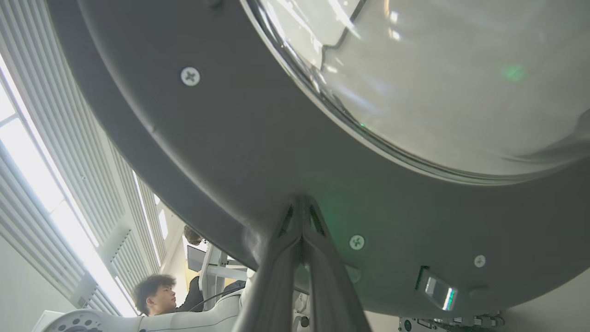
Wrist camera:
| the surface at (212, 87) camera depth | 11 centimetres |
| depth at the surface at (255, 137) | 11 centimetres |
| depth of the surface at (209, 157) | 11 centimetres |
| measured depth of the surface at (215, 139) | 11 centimetres |
